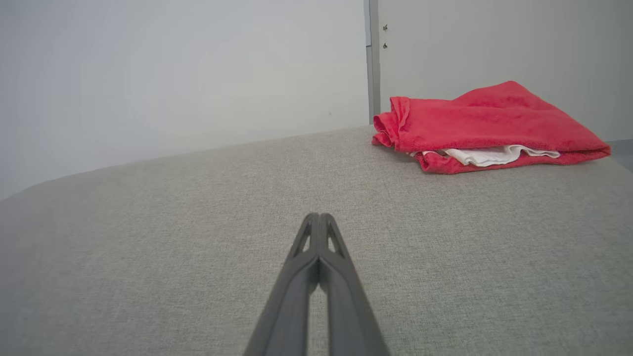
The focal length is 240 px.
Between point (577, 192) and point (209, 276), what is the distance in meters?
0.344

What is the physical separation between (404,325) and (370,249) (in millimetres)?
60

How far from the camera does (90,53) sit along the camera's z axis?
1.567 ft

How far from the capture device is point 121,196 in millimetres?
340

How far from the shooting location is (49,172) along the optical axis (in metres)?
0.602

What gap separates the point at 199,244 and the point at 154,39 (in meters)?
0.458

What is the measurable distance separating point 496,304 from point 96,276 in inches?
13.43

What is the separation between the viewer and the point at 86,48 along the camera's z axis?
471mm

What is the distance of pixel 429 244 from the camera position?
0.651 ft

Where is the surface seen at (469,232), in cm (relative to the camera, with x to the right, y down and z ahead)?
(12.9, 4.6, 20.1)

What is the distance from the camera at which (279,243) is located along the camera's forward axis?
0.222 metres

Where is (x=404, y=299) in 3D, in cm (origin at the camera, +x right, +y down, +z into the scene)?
(6.3, 8.7, 16.9)

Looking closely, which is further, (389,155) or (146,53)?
(146,53)

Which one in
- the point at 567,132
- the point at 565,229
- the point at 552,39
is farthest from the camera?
the point at 552,39

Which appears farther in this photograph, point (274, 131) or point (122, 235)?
point (274, 131)

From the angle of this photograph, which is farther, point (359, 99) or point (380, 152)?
point (359, 99)

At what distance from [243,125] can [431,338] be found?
1.781 ft

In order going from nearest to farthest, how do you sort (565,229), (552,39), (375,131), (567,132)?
(565,229) → (567,132) → (375,131) → (552,39)

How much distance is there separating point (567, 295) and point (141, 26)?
69.3 cm

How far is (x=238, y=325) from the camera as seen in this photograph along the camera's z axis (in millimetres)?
174

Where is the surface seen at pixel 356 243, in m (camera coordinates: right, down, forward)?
(0.036, 0.058, 0.210)

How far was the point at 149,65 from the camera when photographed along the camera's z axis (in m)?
0.496

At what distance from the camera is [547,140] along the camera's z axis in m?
0.258
